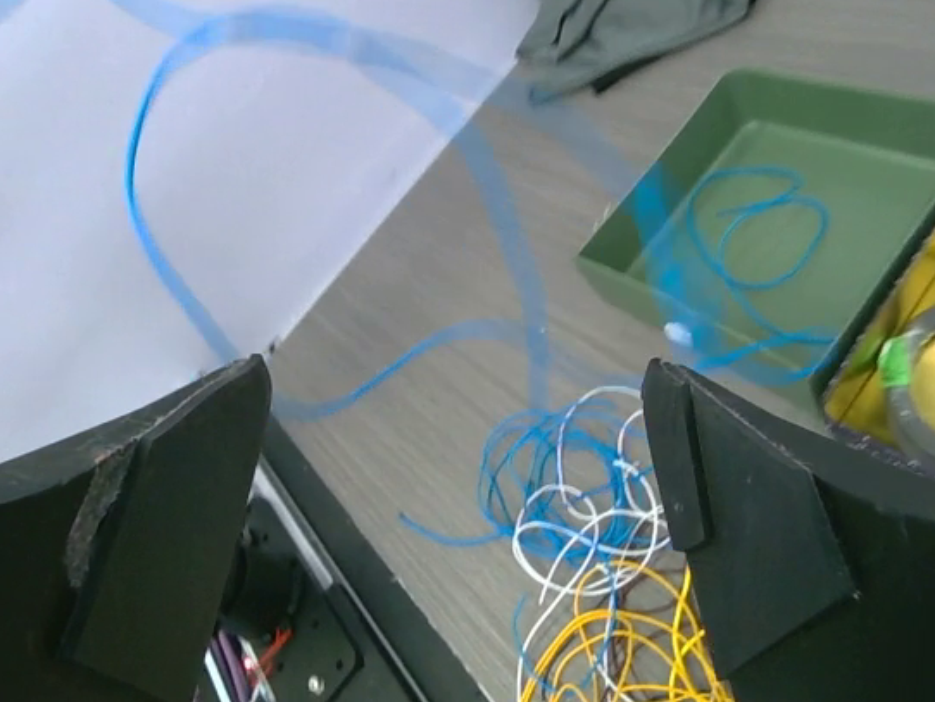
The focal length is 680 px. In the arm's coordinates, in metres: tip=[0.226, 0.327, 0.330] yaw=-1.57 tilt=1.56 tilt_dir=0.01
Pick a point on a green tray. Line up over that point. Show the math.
Green tray: pixel (882, 159)
Where the gripper would land: (763, 651)
Error right in the picture ≈ 0.159 m
Error up in the picture ≈ 0.289 m
Picture right, in the arm's axes = (cos(yaw), sin(yaw)) = (cos(-1.57), sin(-1.57)) = (0.001, -1.000)
Picture up, in the arm's axes = (-sin(yaw), cos(yaw)) = (1.000, 0.001)
Move = error right × picture right + error up × picture up = 0.159 × (0.001, -1.000) + 0.289 × (1.000, 0.001) = (0.289, -0.159) m
New position = tip + move = (0.226, 0.327) + (0.289, -0.159) = (0.515, 0.168) m
Length of the move = √(0.289² + (-0.159)²) = 0.330 m
Lined up already (within 0.02 m)? 0.330 ≥ 0.02, so no
